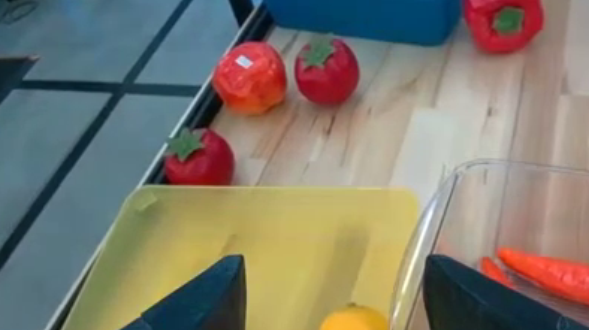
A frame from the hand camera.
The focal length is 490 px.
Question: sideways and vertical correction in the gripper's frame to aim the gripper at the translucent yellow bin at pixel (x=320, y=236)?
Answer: right 0.015 m, down 0.123 m

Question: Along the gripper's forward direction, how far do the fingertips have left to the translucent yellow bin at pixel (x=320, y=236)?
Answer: 0.290 m

